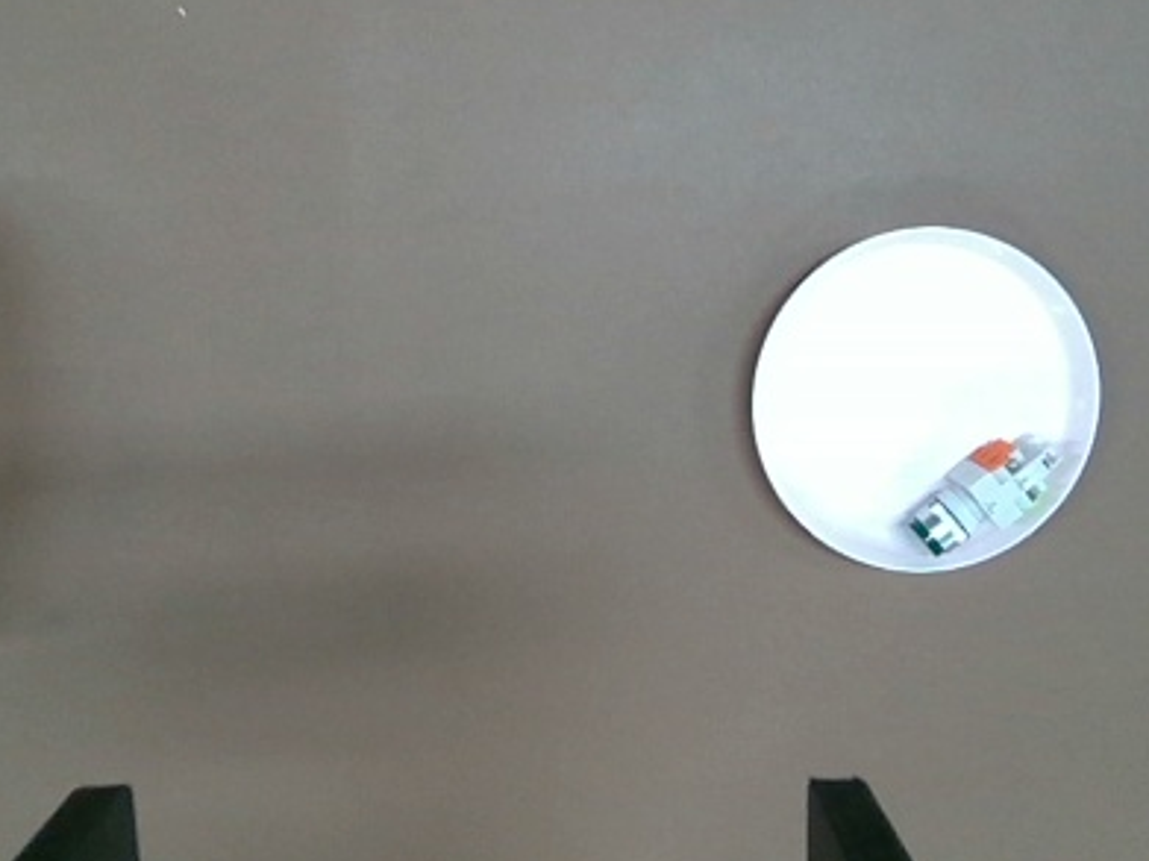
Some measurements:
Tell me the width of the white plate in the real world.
18.4 cm.

